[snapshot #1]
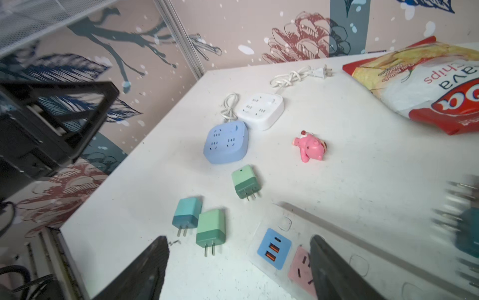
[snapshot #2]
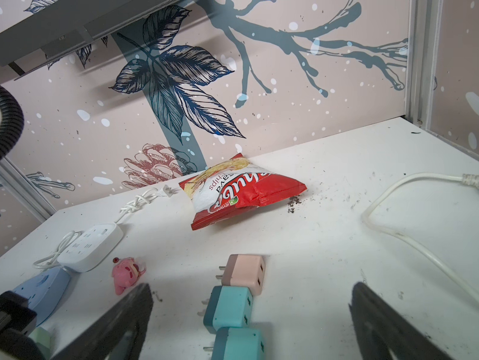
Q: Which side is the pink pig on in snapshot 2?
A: left
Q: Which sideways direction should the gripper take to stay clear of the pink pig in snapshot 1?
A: left
